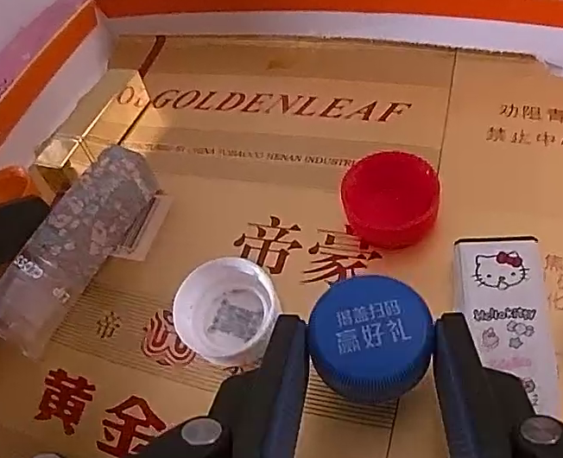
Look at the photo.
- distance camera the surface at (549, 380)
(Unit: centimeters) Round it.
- 11 centimeters
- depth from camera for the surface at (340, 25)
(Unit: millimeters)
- 221 millimeters
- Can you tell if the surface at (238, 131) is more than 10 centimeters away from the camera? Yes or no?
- yes
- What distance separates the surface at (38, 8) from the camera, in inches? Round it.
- 14 inches
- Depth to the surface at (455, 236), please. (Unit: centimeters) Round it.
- 16 centimeters
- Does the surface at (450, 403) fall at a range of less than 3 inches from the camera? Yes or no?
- no
